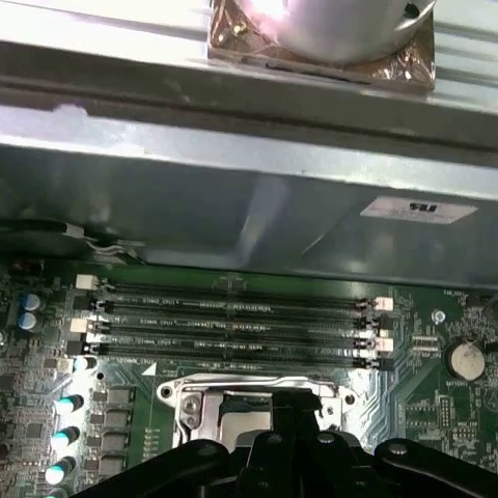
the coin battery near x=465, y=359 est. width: 2cm
